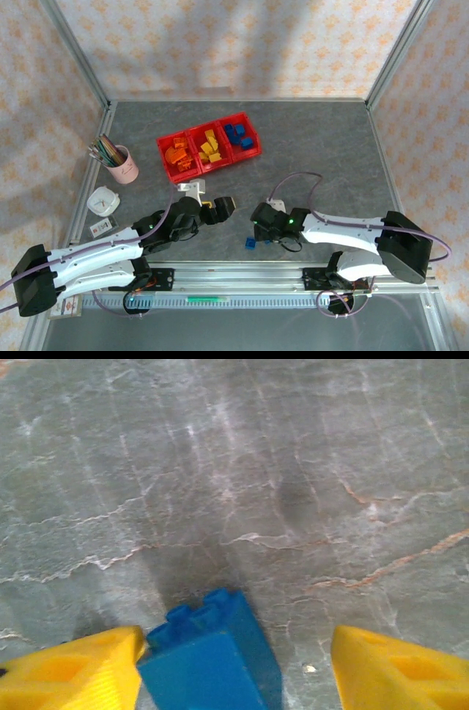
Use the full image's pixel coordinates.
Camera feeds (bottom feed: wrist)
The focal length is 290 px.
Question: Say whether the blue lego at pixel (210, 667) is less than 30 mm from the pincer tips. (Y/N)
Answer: Y

